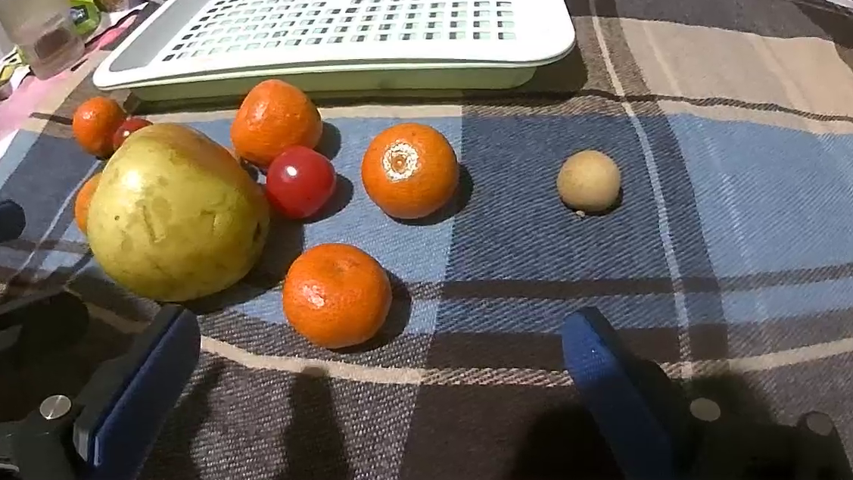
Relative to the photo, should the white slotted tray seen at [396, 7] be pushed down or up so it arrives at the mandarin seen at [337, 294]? down
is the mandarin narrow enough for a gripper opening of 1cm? no
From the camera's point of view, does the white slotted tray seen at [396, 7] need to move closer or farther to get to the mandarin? closer
